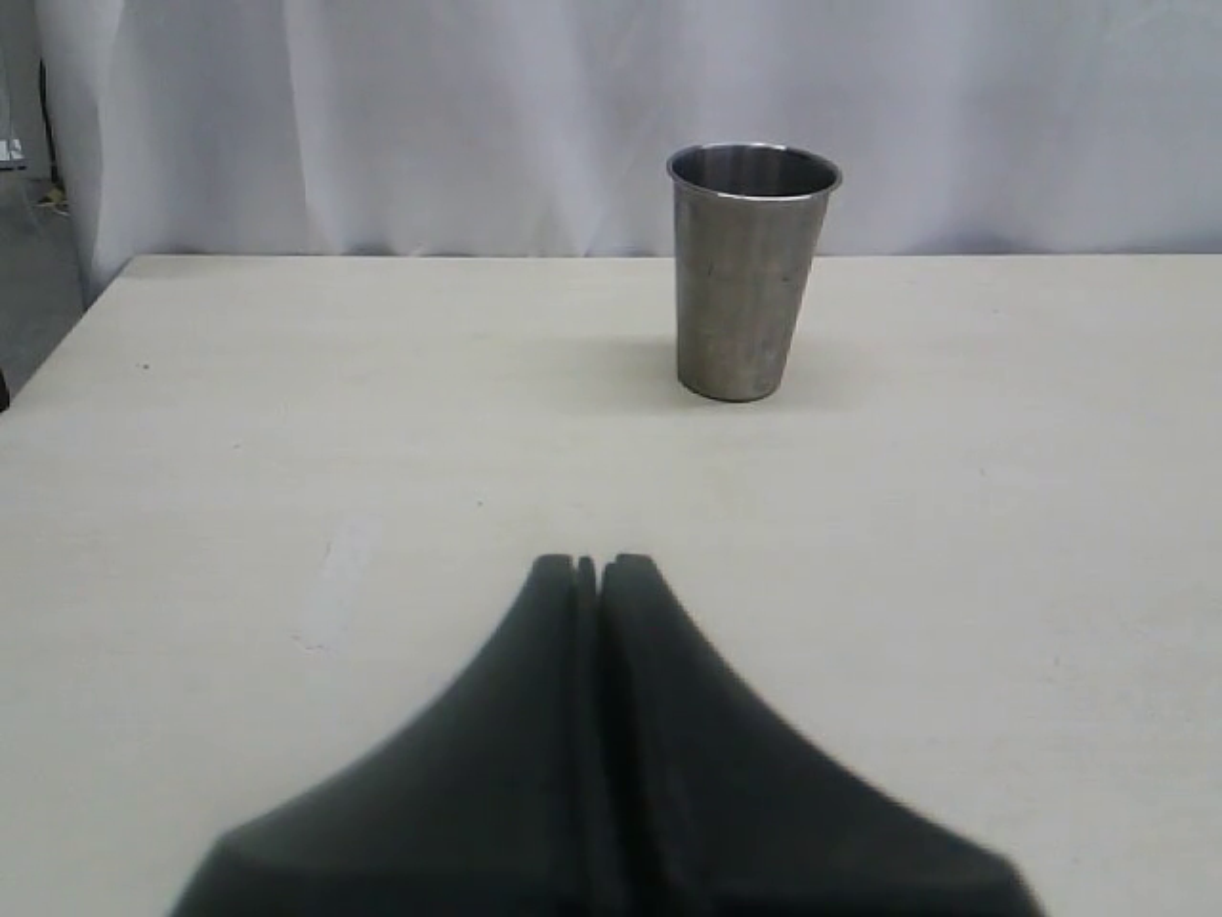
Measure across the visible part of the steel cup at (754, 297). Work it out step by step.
Real size ~ 13.6 cm
Opposite edges: (754, 144), (754, 400)
Size in the image = 400 - 144 = 256 px
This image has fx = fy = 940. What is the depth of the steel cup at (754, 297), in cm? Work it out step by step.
Depth = focal length * real size / size in the image = 940 * 13.6 / 256 = 49.9 cm
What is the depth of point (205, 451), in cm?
45.5
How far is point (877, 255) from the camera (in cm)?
68.7
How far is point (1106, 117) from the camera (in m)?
0.64
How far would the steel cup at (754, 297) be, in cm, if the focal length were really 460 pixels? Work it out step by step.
Depth = focal length * real size / size in the image = 460 * 13.6 / 256 = 24.4 cm
